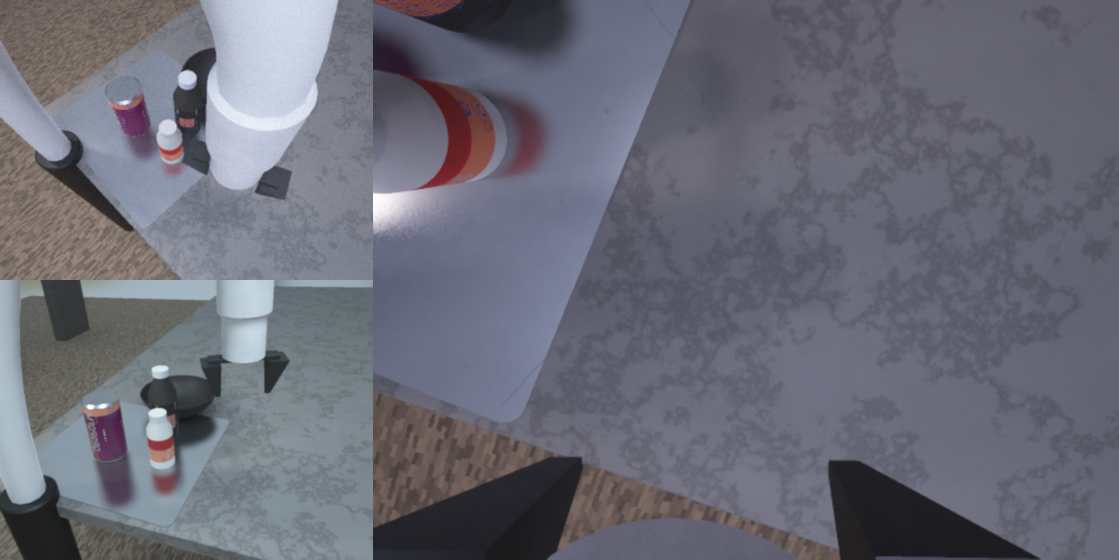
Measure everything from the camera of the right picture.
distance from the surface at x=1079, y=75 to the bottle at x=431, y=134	11.6 inches.
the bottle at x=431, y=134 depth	8.8 inches.
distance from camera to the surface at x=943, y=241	12.3 inches.
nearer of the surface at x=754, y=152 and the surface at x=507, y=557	The surface at x=507, y=557.
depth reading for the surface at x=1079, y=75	11.6 inches.
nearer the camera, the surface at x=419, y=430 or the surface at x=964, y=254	The surface at x=964, y=254.
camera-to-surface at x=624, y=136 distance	11.6 inches.
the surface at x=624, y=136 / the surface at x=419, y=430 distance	39.4 inches.
